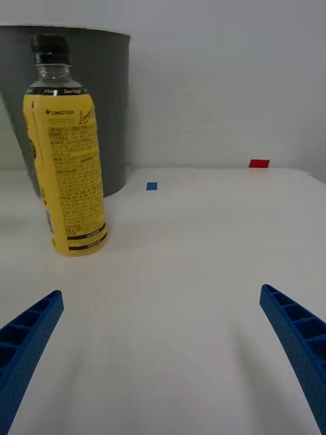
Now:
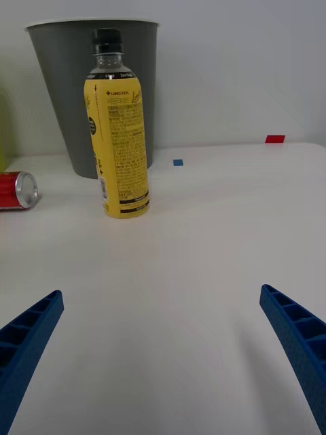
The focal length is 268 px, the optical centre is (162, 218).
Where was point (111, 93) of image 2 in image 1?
[51, 112]
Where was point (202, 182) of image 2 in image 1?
[173, 212]
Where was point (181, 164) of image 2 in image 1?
[155, 188]
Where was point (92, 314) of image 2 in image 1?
out of view
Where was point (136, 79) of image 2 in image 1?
[87, 96]
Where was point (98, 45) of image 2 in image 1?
[38, 53]
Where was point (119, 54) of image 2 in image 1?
[66, 66]
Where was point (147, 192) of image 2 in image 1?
[102, 225]
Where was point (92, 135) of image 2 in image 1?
[34, 159]
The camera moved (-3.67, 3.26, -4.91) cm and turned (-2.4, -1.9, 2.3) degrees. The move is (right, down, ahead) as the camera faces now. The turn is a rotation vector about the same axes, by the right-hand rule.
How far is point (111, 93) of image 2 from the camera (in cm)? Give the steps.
Same point in image 1: (51, 112)
Lens distortion: small
Without the rotation = (51, 112) rotated by (2.4, 1.9, -2.3) degrees = (55, 105)
Disparity in x = 55 - 111 = -56 px
Pixels from centre = 55 - 162 = -107 px
Depth = (focal length × move right - pixels from centre × move ahead) / disparity = (268 × (-3.67) - (-107) × (-4.91)) / (-56) = (-983.56 - 525.37) / (-56) = -1508.93 / (-56) = 26.9 cm
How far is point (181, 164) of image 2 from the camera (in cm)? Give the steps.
Same point in image 1: (155, 188)
Lens distortion: small
Without the rotation = (155, 188) rotated by (2.4, 1.9, -2.3) degrees = (162, 177)
Disparity in x = 162 - 181 = -19 px
Pixels from centre = 162 - 162 = 0 px
Depth = (focal length × move right - pixels from centre × move ahead) / disparity = (268 × (-3.67) - 0 × (-4.91)) / (-19) = (-983.56 - 0) / (-19) = -983.56 / (-19) = 51.8 cm
